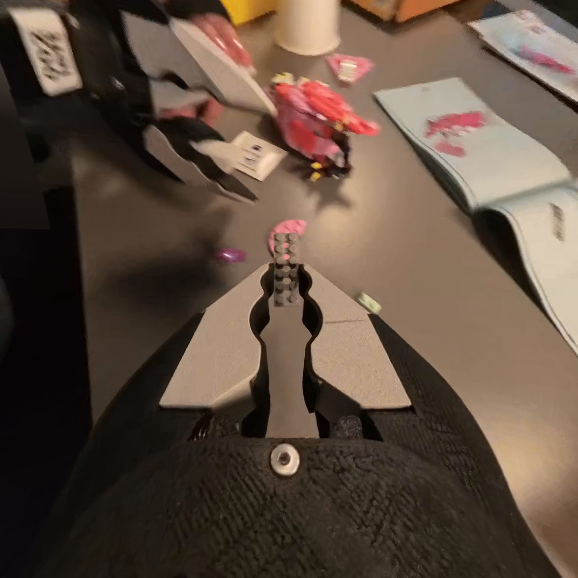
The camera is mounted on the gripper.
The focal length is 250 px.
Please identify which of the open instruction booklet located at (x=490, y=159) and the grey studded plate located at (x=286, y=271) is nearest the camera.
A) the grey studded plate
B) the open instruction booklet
A)

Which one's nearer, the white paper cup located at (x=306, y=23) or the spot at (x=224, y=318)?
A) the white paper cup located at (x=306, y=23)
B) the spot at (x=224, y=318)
B)

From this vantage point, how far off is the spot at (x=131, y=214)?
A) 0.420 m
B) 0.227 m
B)

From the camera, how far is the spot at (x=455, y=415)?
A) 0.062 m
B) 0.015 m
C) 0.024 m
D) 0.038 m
A)

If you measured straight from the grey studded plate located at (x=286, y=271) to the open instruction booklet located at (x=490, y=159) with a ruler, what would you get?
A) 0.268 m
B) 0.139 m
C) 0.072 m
A)

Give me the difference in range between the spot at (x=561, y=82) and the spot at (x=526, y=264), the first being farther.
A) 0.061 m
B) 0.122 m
B)

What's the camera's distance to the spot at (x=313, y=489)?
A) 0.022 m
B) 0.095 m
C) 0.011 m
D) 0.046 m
D)

